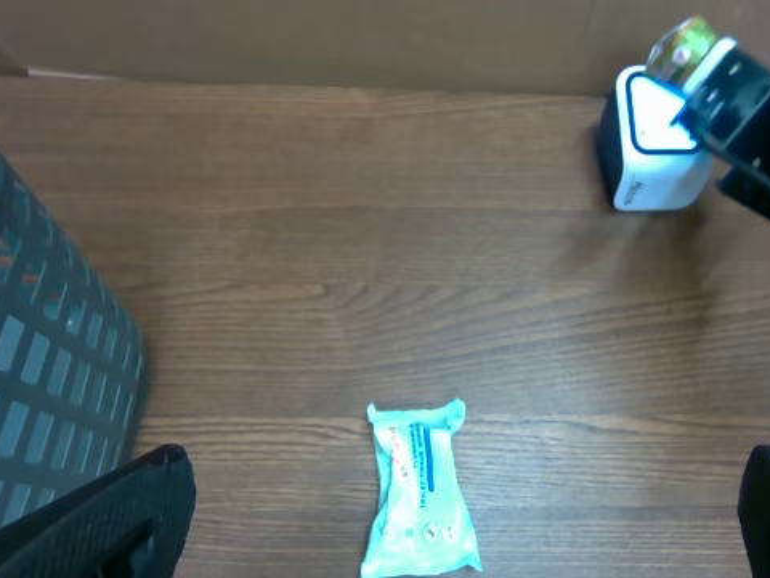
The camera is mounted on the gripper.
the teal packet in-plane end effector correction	Left 3 cm / down 25 cm.
